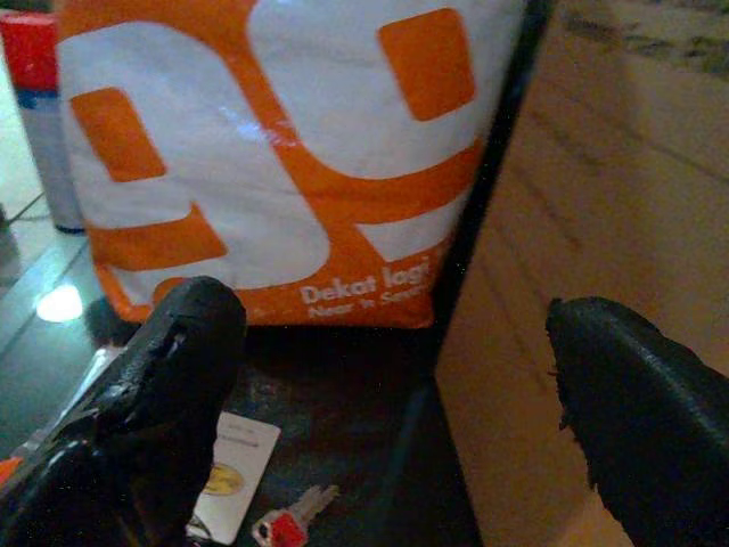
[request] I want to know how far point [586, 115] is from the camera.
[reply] roughly 20.6 centimetres
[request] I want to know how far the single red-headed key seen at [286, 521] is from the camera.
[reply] roughly 26.7 centimetres
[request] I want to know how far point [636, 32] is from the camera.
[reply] roughly 17.7 centimetres
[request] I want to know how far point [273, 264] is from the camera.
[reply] roughly 33.7 centimetres
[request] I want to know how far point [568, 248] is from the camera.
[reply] roughly 21.2 centimetres
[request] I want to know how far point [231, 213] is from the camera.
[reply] roughly 31.3 centimetres
